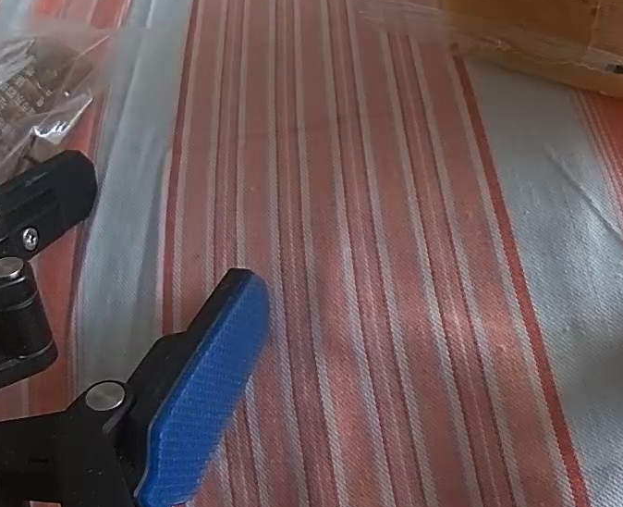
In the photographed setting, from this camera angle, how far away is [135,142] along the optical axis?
0.159 m

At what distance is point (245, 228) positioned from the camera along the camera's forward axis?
13.9 centimetres

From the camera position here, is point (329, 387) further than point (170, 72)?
No

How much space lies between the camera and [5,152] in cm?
16.7

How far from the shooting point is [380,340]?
119 mm

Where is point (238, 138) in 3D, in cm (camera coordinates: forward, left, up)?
(15.0, 2.0, 3.0)

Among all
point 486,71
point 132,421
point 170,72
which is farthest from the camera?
point 170,72

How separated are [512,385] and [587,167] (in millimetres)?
55

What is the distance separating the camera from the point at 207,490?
11.5cm

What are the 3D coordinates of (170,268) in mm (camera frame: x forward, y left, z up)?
(139, 35, -5)

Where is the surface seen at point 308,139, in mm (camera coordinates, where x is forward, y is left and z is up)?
(145, 1, 29)

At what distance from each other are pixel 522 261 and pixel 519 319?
1.3 cm

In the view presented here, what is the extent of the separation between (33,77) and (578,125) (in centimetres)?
17.8

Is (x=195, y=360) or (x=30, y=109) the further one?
(x=30, y=109)

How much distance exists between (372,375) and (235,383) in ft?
0.094

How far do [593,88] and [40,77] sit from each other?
17.9 cm

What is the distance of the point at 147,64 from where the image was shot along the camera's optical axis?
0.564 feet

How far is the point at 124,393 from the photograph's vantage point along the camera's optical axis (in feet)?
0.277

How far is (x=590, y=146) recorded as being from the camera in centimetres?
12.5

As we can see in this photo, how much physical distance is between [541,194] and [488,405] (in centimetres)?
5.0

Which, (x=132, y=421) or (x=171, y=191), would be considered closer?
(x=132, y=421)

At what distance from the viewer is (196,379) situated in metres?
0.092

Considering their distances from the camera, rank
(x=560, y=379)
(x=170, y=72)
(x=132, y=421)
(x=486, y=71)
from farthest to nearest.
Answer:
(x=170, y=72)
(x=486, y=71)
(x=560, y=379)
(x=132, y=421)
